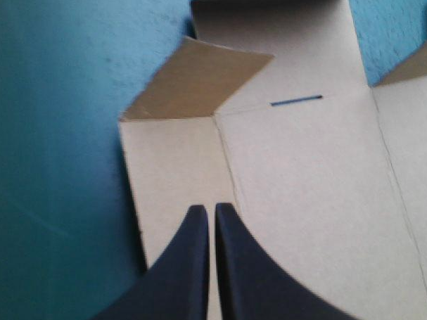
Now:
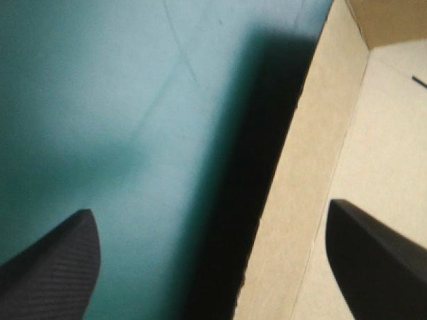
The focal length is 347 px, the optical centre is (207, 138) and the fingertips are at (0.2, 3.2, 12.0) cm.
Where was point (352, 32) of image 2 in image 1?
[171, 127]
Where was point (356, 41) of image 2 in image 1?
[182, 127]
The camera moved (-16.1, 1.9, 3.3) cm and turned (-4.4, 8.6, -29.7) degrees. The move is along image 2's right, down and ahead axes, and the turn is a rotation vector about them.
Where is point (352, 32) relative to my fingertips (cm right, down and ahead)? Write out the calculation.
Match in image 1: (171, 127)
Lens distortion: small
Without the rotation = (171, 127) rotated by (4.4, -8.6, 29.7) degrees = (137, 70)
Shift in x = 137 - 352 = -215 px
Pixels from centre = 137 - 207 = -70 px
Depth = (focal length · move right - pixels from centre · move ahead) / shift = (347 · (-16.1) - (-70) · 3.3) / (-215) = (-5586.7 - (-231)) / (-215) = -5355.7 / (-215) = 24.9 cm
Right of the camera = (x - centre x) · depth / focal length = (352 - 207) · 24.9 / 347 = 10.4 cm
Down from the camera = (y - centre y) · depth / focal length = (32 - 138) · 24.9 / 347 = -7.6 cm
Offset = (right, down, depth) - fingertips = (10.4, -7.6, 24.9) - (0.2, 3.2, 12.0) = (10.2, -10.8, 12.9) cm
Is that point where the fingertips would close? no
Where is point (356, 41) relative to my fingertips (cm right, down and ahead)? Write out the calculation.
Match in image 1: (182, 127)
Lens distortion: small
Without the rotation = (182, 127) rotated by (4.4, -8.6, 29.7) degrees = (147, 76)
Shift in x = 147 - 356 = -209 px
Pixels from centre = 147 - 207 = -60 px
Depth = (focal length · move right - pixels from centre · move ahead) / shift = (347 · (-16.1) - (-60) · 3.3) / (-209) = (-5586.7 - (-198)) / (-209) = -5388.7 / (-209) = 25.8 cm
Right of the camera ≈ 10.9 cm
Down from the camera ≈ -7.2 cm
Offset = (right, down, depth) - fingertips = (10.9, -7.2, 25.8) - (0.2, 3.2, 12.0) = (10.7, -10.4, 13.8) cm
Is that point where the fingertips would close? no
